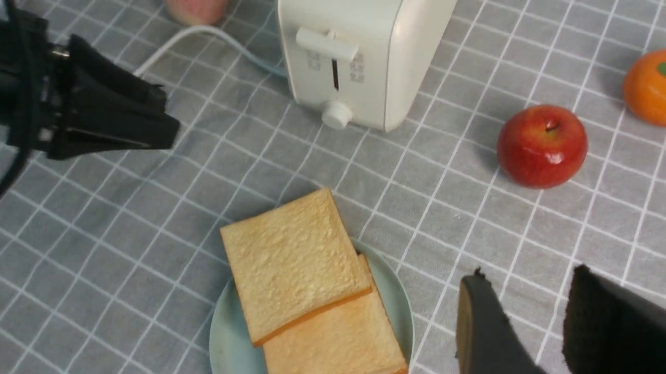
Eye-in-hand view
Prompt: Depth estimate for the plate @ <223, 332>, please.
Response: I'd say 0.446 m.

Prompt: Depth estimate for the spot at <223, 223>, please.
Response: I'd say 0.504 m.

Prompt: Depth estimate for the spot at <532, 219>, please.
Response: I'd say 0.478 m.

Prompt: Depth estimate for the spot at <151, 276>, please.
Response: I'd say 0.486 m.

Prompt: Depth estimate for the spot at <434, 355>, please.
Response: I'd say 0.432 m.

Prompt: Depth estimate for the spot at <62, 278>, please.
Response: I'd say 0.492 m.

